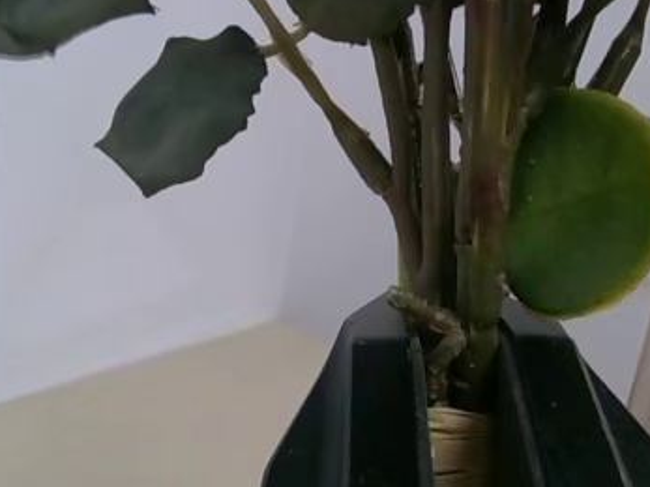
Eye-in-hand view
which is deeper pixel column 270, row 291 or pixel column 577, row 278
Pixel column 270, row 291.
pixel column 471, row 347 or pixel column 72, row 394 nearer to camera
Pixel column 471, row 347.
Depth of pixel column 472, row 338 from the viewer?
8.3 cm.
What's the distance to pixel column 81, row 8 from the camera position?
10.2 cm.
